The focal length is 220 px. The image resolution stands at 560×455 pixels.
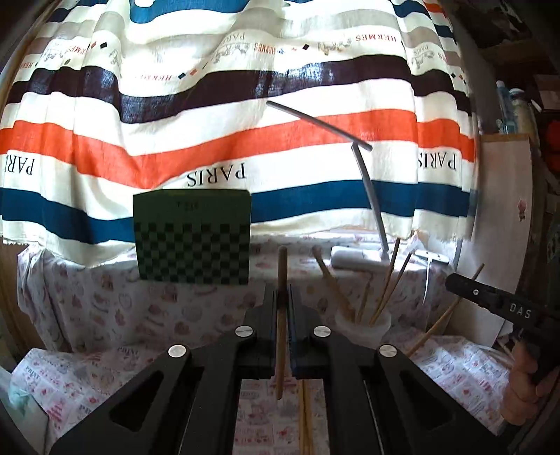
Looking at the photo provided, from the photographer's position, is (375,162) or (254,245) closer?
(375,162)

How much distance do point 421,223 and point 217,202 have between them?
1.431ft

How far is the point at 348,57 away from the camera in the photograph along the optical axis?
322mm

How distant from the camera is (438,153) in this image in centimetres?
33.8

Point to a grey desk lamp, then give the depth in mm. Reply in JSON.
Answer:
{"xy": [369, 196], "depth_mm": 383}

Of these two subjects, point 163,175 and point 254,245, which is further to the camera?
point 254,245

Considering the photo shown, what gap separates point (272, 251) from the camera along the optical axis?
1.474 feet

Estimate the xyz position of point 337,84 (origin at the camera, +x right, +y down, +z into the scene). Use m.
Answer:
(0.121, -0.310, 0.357)

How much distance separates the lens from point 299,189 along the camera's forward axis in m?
0.436

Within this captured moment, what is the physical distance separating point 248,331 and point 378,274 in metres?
0.368

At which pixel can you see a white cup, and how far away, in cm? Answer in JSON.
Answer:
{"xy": [364, 328], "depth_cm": 28.0}

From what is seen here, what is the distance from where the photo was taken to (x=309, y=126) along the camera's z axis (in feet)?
1.311

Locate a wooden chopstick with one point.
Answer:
(281, 326)

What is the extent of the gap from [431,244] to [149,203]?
68.9 centimetres

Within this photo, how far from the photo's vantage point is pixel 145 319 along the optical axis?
0.314 metres

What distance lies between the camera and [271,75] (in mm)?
370

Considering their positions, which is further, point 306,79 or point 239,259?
point 306,79

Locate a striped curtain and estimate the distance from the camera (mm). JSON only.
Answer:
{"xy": [210, 147], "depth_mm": 361}

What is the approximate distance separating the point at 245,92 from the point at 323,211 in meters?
0.291

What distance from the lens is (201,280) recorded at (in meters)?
0.300

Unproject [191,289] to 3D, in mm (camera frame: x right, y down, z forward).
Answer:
(-141, 91, 319)

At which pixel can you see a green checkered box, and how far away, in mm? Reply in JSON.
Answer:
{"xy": [193, 238], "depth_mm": 280}
